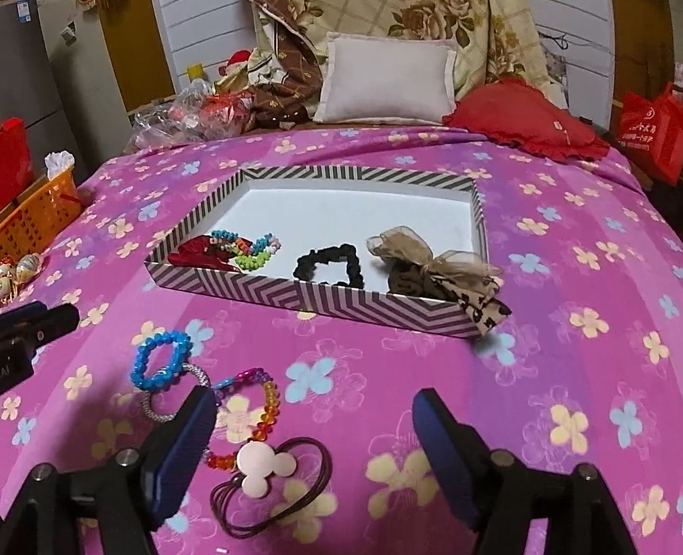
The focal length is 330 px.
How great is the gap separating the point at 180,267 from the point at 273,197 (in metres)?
0.201

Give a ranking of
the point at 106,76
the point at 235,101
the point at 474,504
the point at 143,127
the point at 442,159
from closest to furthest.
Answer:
the point at 474,504
the point at 442,159
the point at 143,127
the point at 235,101
the point at 106,76

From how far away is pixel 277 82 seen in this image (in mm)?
859

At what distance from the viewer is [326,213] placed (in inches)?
15.37

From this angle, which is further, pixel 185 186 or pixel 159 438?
pixel 185 186

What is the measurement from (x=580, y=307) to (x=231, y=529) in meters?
0.334

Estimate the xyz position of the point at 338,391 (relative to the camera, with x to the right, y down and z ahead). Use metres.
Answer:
(-0.001, 0.077, 0.212)

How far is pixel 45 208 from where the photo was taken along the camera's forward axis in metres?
0.463

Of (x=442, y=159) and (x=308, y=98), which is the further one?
(x=308, y=98)

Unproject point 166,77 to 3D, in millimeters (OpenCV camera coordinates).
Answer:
(-724, -898, 1060)

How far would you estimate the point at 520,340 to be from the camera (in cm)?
22.8

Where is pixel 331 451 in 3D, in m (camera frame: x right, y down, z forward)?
(-0.004, 0.106, 0.179)

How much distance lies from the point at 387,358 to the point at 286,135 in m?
0.619

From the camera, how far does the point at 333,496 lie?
0.513ft

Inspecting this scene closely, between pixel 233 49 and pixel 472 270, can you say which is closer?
pixel 472 270

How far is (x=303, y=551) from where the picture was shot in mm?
130

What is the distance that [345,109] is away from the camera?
2.785 ft

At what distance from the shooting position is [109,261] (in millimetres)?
377

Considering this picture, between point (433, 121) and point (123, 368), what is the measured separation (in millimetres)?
882

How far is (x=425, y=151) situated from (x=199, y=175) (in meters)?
0.429

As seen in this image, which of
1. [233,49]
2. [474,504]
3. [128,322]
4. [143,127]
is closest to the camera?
[474,504]

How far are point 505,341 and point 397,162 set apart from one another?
14.51 inches

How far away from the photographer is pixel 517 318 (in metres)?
0.246
